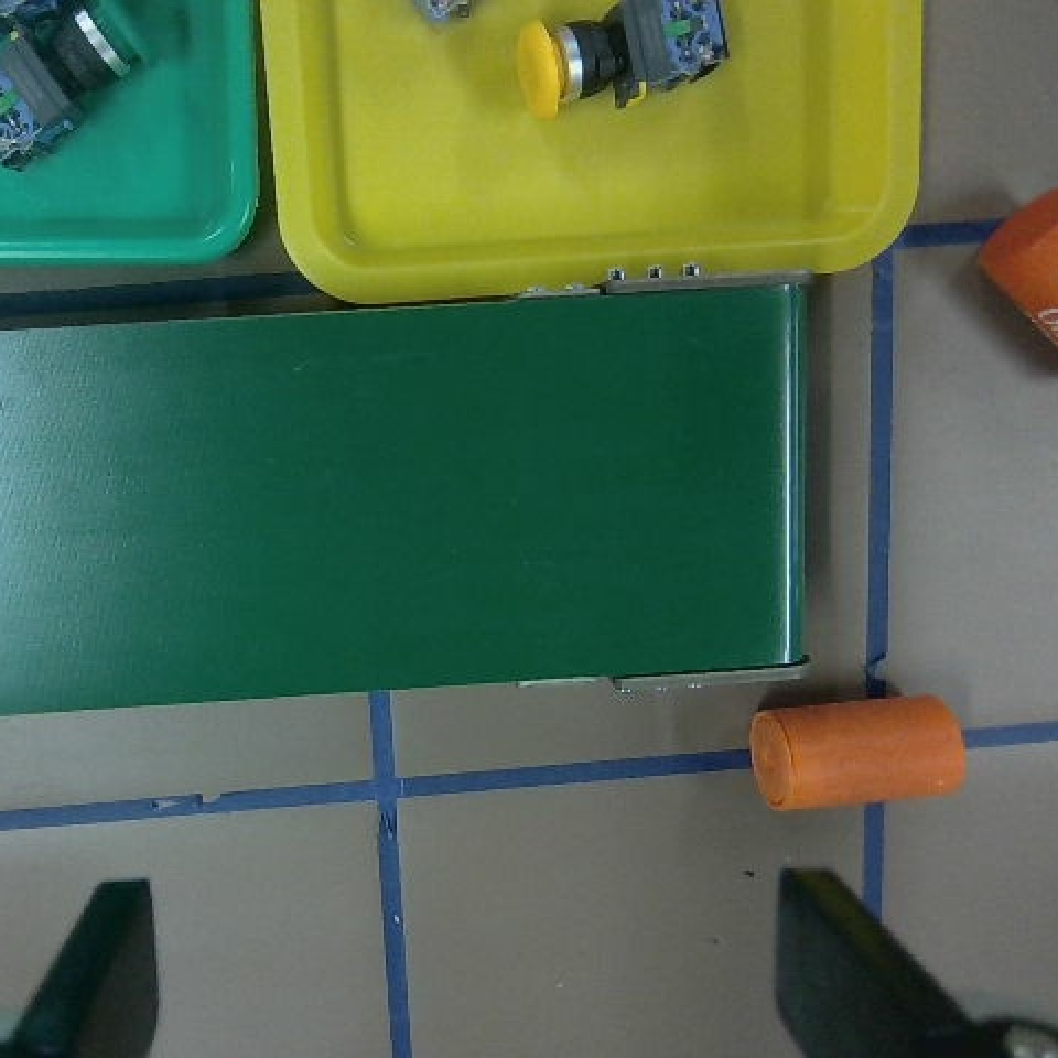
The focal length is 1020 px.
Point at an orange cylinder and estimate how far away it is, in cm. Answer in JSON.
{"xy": [891, 748], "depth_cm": 45.5}
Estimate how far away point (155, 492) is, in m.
0.391
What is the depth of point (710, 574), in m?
0.404
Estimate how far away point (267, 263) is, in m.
0.445
